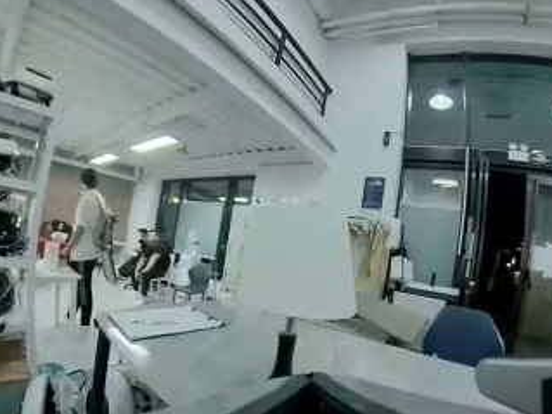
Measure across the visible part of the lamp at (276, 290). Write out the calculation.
Physical span ≈ 19.5 cm
Endpoints: (235, 294), (352, 283)
Span in the image = √((352 - 235)² + (294 - 283)²) = 118 px
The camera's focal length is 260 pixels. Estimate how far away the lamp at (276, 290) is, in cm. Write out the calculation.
Depth = focal length × physical span / span in the image = 260 × 19.5 / 118 = 43.0 cm
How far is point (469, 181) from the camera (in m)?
3.154
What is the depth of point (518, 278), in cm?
282.6
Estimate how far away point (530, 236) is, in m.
2.801
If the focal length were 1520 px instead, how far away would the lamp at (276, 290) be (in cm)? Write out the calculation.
Depth = focal length × physical span / span in the image = 1520 × 19.5 / 118 = 251.2 cm
